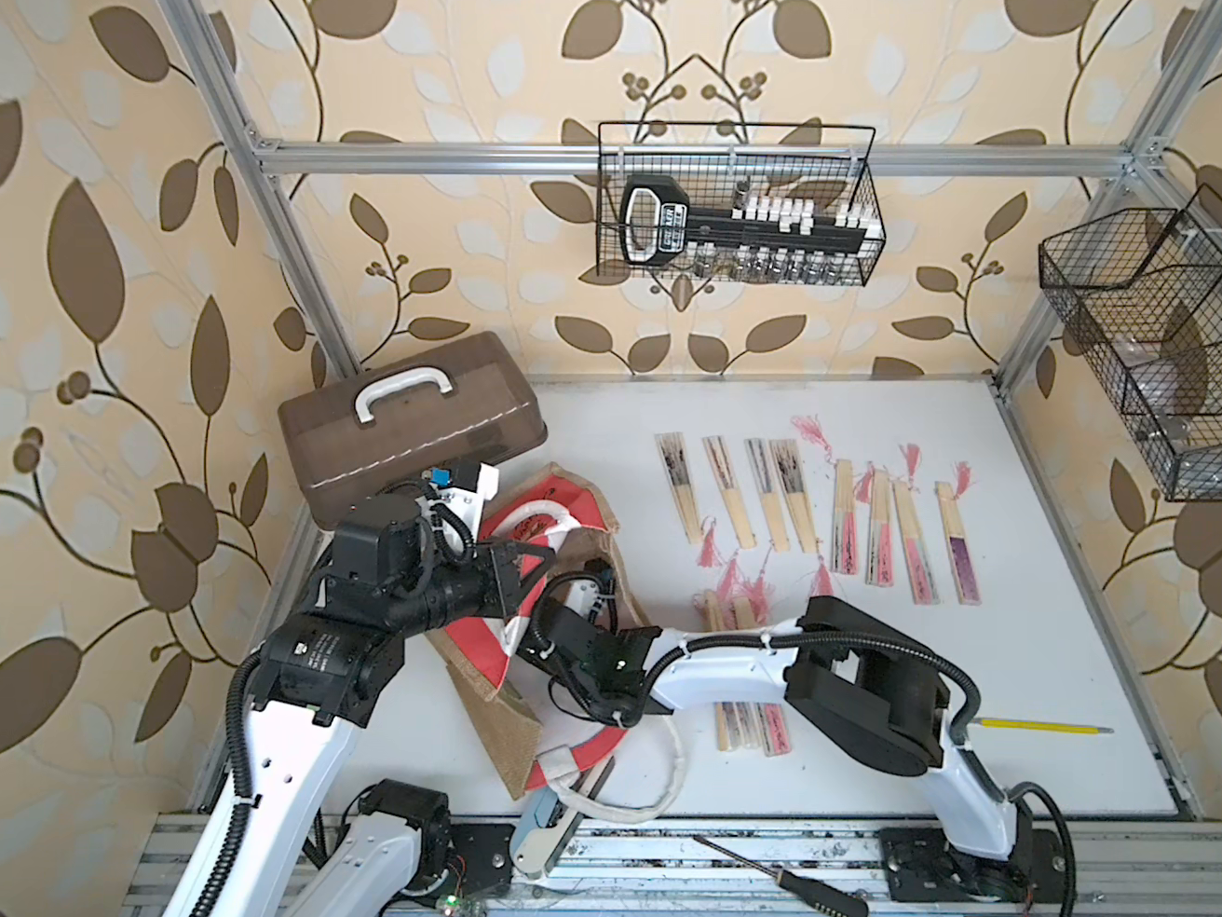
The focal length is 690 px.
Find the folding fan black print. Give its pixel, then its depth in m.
(670, 446), 1.121 m
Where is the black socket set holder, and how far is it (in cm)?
(659, 225), 84.9 cm
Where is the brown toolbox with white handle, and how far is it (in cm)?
(470, 404), 91.0 cm
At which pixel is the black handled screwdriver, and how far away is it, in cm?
(849, 910), 70.6 cm
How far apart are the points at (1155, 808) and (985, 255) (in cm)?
76.8
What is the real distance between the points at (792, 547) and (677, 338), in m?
0.42
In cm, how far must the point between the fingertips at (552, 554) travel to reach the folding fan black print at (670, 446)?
46.1
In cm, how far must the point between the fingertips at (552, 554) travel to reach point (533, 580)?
4.0
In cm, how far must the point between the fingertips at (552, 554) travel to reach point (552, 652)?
9.6
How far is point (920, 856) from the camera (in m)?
0.75
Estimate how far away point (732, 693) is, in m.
0.56
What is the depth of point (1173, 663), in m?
0.88
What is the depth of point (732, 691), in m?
0.56
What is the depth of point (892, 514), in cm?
103.7
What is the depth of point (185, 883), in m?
0.41
